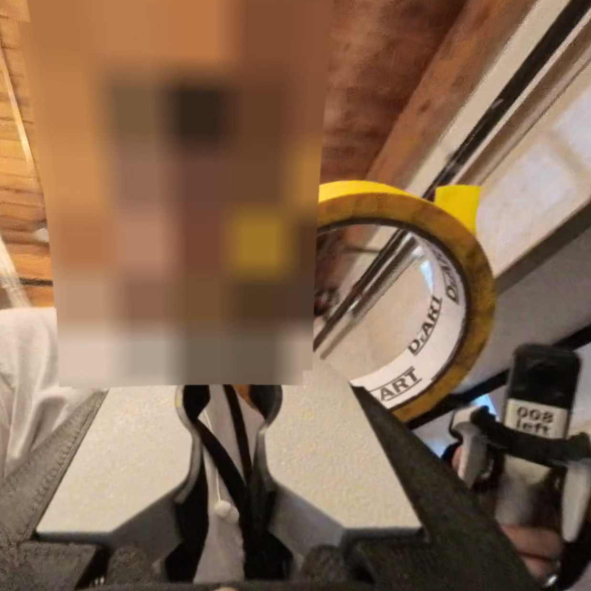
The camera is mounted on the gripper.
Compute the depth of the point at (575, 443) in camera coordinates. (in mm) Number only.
240
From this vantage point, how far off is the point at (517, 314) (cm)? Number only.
138.7
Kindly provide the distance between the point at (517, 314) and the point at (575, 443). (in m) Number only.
1.265
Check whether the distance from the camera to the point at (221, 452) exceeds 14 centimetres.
Yes
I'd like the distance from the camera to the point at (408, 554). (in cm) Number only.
5.9
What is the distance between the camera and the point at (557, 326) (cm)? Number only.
153.1
